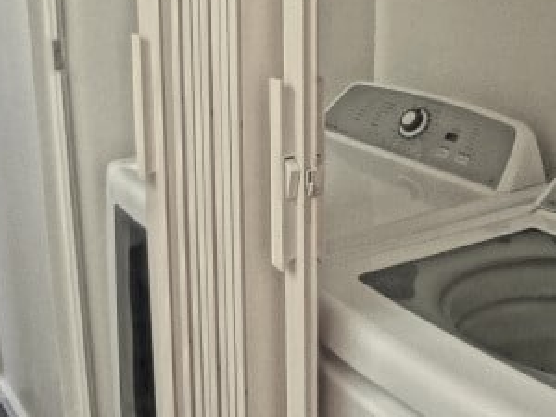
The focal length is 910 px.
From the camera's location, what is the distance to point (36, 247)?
2.16 meters

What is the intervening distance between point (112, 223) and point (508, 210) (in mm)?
794

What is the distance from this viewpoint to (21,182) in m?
2.19

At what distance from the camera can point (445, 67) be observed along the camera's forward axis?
6.97ft

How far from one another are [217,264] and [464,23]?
1.05 metres

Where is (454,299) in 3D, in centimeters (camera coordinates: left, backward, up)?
(-27, -141, -14)

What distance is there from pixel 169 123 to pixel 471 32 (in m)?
0.98

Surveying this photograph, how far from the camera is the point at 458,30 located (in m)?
2.06

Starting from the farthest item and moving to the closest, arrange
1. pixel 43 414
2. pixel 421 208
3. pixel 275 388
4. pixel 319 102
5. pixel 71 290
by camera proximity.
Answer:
1. pixel 43 414
2. pixel 71 290
3. pixel 421 208
4. pixel 275 388
5. pixel 319 102

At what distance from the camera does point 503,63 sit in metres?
1.96

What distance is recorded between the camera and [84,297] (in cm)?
204

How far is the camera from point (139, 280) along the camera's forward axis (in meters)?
1.82

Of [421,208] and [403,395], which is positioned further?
[421,208]

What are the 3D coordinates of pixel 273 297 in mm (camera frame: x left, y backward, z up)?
(6, -1249, -119)

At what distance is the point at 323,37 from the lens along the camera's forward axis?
2.28 metres

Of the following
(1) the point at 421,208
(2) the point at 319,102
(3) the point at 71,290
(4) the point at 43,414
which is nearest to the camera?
(2) the point at 319,102

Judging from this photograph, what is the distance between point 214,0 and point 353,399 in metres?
0.57

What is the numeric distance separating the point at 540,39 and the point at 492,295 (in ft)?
2.17

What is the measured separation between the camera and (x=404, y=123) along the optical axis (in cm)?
202

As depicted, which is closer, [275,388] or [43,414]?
[275,388]

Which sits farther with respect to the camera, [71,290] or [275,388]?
[71,290]

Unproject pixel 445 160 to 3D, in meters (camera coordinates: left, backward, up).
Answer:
(-0.35, -1.89, 0.10)

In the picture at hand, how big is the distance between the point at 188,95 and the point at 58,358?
1076 millimetres
